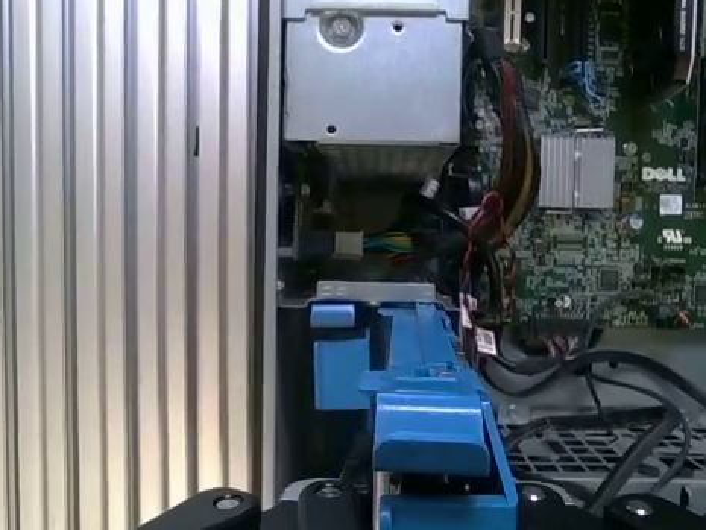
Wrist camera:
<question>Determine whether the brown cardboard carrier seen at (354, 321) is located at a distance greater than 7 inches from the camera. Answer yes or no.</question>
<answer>Can't see any brown cardboard carrier.</answer>
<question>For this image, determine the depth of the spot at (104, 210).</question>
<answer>~14.9 inches.</answer>
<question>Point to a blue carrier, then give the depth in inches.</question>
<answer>(438, 492), 4.1 inches</answer>
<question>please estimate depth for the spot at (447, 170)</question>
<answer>~13.8 inches.</answer>
